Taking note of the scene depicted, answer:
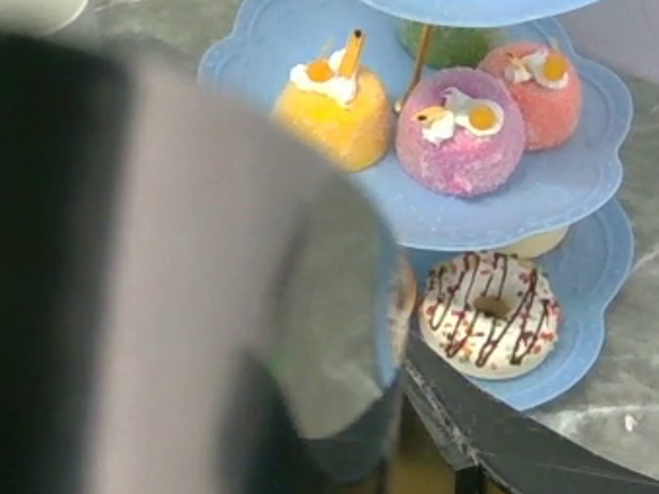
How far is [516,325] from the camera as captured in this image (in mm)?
425

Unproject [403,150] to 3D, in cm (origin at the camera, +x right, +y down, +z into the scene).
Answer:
(3.2, -4.2, 37.3)

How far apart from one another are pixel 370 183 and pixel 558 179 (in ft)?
0.274

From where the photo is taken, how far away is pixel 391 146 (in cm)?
39.1

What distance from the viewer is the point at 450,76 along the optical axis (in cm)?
37.0

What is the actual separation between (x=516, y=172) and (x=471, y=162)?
3.7 centimetres

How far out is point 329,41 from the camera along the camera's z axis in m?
0.422

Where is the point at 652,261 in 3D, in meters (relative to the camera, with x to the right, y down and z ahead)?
(0.185, 0.008, 0.500)

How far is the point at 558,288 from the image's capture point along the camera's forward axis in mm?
469

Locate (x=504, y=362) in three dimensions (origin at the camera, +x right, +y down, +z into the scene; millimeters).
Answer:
(84, 56, 420)

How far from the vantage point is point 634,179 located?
538 millimetres

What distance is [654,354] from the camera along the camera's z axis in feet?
1.516

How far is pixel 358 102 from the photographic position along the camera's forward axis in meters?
0.373

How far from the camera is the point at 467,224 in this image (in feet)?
1.193
